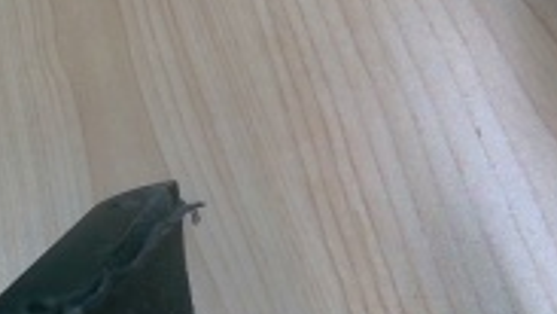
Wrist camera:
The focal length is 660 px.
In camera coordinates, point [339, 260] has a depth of 16.7 cm.
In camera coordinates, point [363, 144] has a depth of 18.0 cm.
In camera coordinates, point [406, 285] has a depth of 16.0 cm.
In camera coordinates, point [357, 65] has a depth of 19.2 cm.
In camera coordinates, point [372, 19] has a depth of 19.8 cm.
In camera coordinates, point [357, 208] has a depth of 17.2 cm.
